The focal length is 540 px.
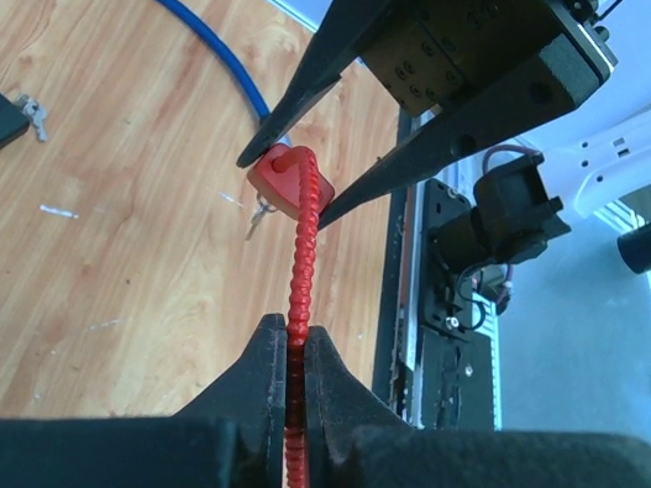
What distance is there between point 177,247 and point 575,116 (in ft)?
2.150

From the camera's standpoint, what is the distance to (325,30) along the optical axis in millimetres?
194

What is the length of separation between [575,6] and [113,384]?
33.0 cm

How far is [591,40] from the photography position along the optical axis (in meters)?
0.167

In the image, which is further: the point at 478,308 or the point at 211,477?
the point at 478,308

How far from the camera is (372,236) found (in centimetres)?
56.5

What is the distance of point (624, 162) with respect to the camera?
456 mm

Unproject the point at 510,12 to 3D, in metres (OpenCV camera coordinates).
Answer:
(0.058, -0.073, 0.174)

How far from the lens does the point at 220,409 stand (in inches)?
3.19

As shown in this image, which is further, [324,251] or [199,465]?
[324,251]

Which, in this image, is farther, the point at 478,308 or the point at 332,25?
the point at 478,308

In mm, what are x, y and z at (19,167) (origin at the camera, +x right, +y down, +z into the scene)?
(-222, -55, 375)

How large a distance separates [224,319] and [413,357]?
0.201 metres

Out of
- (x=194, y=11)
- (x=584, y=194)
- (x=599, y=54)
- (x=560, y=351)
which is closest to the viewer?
(x=599, y=54)

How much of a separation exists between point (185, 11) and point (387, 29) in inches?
15.02

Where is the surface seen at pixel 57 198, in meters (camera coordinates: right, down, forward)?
(-0.198, -0.034, 0.383)

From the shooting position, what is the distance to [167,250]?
41.7cm

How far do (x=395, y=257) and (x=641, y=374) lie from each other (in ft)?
1.473

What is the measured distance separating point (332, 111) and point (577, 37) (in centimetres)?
46.4

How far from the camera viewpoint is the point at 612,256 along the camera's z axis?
868mm

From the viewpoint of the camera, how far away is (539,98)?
17.3cm

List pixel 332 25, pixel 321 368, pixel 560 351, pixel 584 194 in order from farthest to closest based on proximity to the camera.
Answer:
pixel 560 351, pixel 584 194, pixel 332 25, pixel 321 368

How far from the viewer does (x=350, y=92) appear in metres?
0.651
